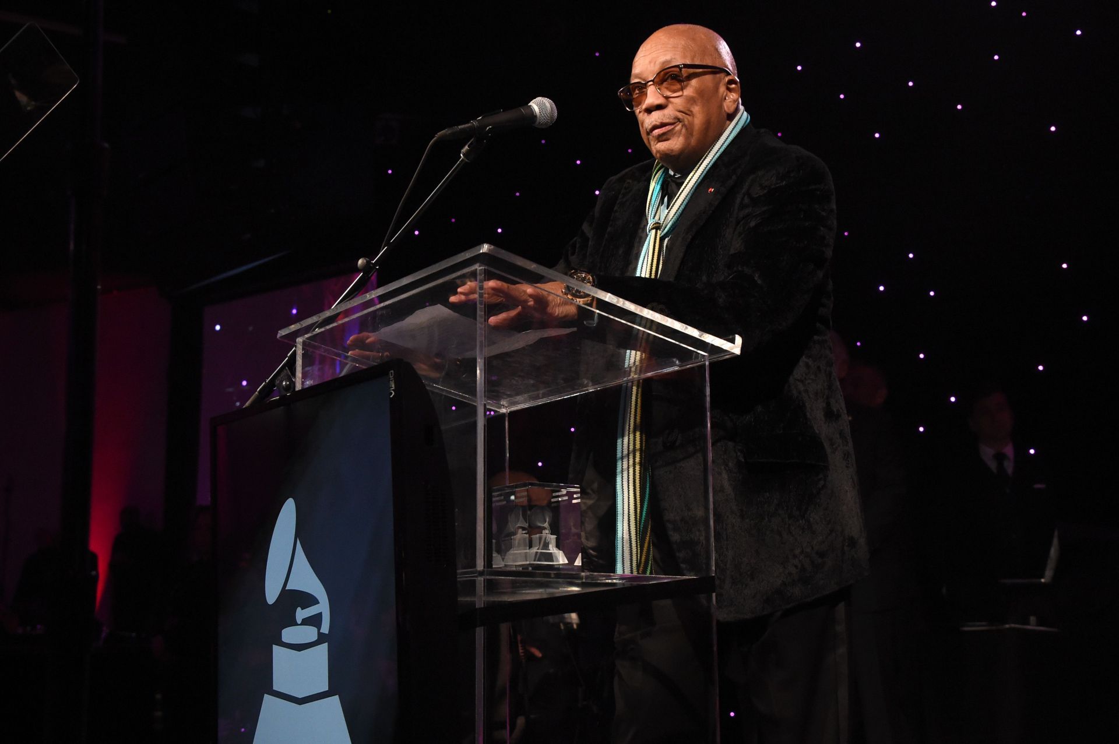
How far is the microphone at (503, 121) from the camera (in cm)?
150.6
